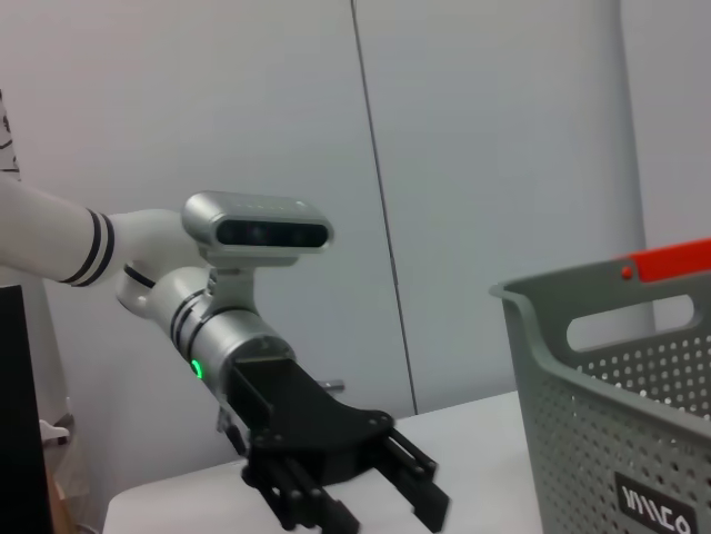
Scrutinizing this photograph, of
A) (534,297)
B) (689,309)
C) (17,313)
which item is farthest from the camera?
(689,309)

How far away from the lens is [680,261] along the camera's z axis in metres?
0.513

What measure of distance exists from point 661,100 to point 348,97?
35.3 centimetres

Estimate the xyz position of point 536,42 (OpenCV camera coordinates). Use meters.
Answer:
(0.208, -0.273, 0.815)

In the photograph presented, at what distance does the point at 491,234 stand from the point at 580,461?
490 mm

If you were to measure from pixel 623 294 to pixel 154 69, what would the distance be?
529 millimetres

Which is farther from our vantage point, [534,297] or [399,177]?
[399,177]

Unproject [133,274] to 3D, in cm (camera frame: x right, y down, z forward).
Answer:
(-18.0, 0.4, 53.1)

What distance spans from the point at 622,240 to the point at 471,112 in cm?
25.9

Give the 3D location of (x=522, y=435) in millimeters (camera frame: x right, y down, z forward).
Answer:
(162, 168, 686)

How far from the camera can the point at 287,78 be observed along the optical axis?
76.0 cm

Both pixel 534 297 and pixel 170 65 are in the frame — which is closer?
pixel 534 297

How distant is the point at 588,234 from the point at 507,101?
0.649 ft

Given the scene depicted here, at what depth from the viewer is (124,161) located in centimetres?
73.3

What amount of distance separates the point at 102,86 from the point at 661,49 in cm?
60.7

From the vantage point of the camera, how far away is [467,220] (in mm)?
826

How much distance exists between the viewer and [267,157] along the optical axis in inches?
30.12

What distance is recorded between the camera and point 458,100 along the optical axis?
806 millimetres

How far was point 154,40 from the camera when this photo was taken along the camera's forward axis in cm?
72.6

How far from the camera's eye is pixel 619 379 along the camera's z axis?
0.506m

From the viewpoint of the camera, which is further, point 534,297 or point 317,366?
point 317,366

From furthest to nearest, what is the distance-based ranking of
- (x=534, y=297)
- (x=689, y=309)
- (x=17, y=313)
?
(x=689, y=309), (x=17, y=313), (x=534, y=297)

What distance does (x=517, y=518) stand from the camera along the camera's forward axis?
0.524m
